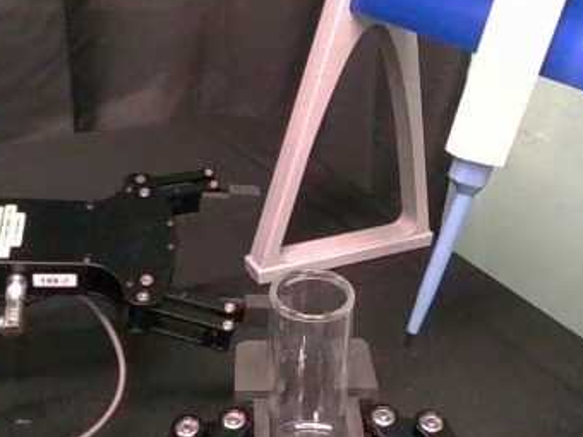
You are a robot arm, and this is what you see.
What distance separates point <474, 429> from the camera?
=> ~41 centimetres
Distance of point <38, 35> from the lens?
=> ~67 centimetres
Please give distance of point <287, 89> from point <393, 347>.
=> ~45 centimetres
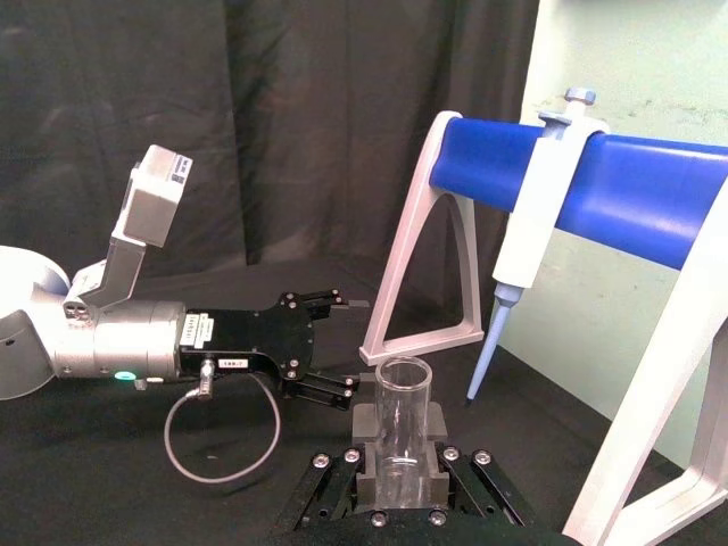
What distance separates point <428, 305> from the camera?
=> ~66 centimetres
Distance of point <490, 295> from the lens?
=> ~90 centimetres
Please give distance of point <129, 421> from point <507, 47>.
=> ~75 centimetres
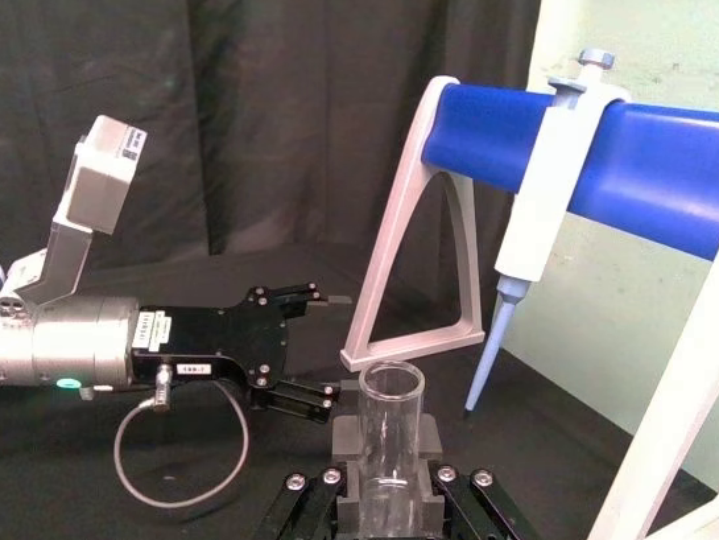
What distance separates point <562, 134> from the camera?
=> ~30 centimetres
Distance of point <649, 34> from the lens?
=> ~66 centimetres
Please give distance of point <562, 134> from point <529, 114>.
=> ~7 centimetres
